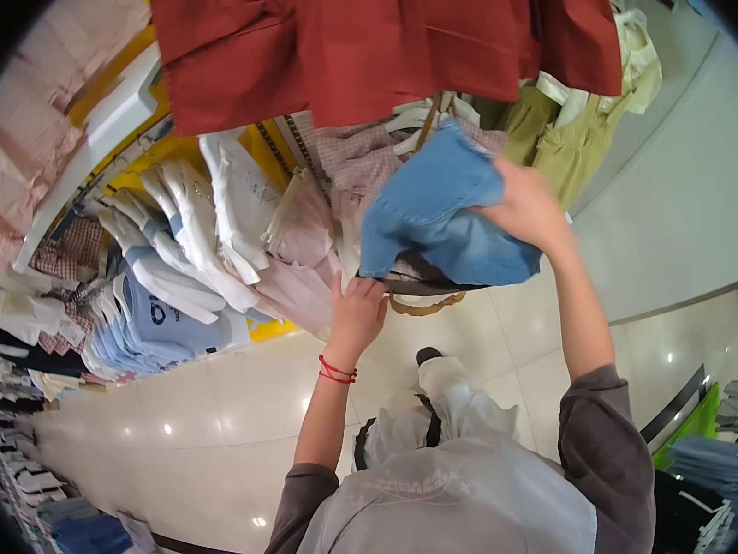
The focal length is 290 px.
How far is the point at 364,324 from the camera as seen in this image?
0.383m

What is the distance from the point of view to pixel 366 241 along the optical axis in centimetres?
37.2

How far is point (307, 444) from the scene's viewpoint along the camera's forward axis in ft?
1.092

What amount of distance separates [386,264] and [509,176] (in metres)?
0.233

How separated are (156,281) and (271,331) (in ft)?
2.839

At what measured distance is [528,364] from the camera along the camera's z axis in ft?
3.978

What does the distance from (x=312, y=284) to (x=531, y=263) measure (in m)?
0.634

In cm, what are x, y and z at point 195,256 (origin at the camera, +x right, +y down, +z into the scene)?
(-27.9, -3.6, 39.6)

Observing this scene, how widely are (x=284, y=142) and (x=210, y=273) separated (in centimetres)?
49.6

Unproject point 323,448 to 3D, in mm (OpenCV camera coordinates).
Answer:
(-65, 234, 336)

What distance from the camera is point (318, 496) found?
10.17 inches

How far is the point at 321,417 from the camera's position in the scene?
345mm

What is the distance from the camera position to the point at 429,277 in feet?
2.355

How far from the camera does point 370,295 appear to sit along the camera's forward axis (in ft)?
1.335

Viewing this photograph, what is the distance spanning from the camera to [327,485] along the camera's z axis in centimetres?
28.2

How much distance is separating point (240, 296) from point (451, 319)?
1.126 meters

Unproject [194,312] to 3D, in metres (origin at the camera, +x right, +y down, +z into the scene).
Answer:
(-0.426, 0.082, 0.593)

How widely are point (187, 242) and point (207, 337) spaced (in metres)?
0.822
